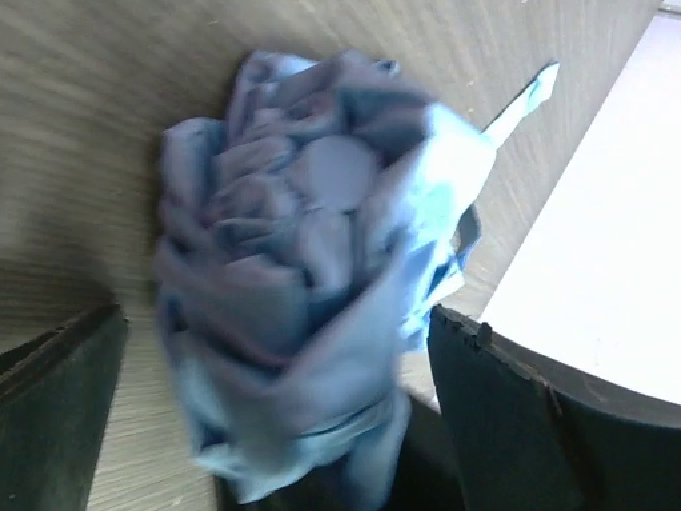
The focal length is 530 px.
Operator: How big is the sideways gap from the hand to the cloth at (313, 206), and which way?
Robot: 1.0 centimeters right
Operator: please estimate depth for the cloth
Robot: around 11.9 centimeters
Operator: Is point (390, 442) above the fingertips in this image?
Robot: no
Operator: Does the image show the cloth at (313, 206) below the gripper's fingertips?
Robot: no
